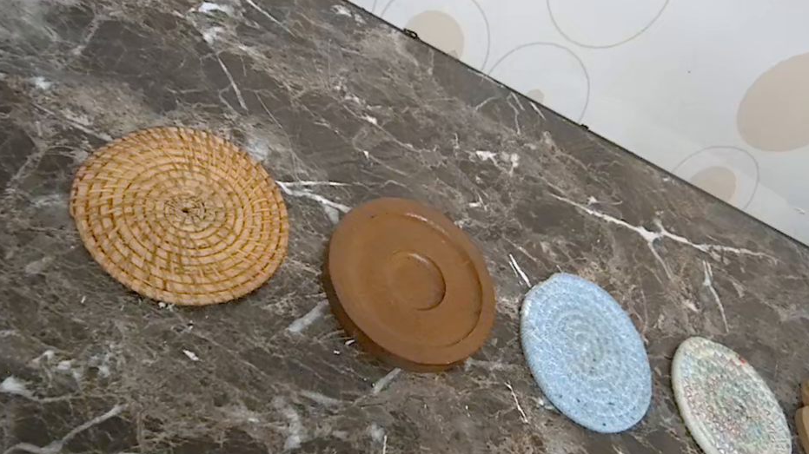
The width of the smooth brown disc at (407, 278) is 11 cm.
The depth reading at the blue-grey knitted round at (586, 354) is 39 cm.
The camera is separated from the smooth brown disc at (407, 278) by 35 cm.
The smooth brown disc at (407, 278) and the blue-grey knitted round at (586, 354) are 13 cm apart.
